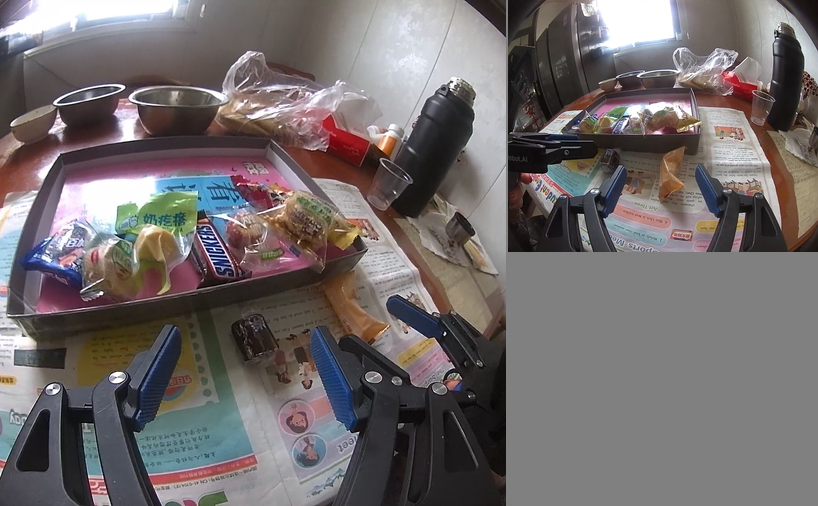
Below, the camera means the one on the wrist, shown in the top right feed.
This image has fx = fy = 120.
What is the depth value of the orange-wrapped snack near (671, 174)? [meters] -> 0.127 meters or so.
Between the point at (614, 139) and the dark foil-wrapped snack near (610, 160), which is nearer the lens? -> the dark foil-wrapped snack near (610, 160)
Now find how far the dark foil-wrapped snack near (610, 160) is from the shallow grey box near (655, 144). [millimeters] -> Estimated: 71 millimeters.
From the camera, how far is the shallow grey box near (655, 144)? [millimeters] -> It's 177 millimeters away.
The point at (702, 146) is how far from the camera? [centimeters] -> That's 19.3 centimeters.
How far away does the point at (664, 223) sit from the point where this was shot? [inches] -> That's 4.1 inches.
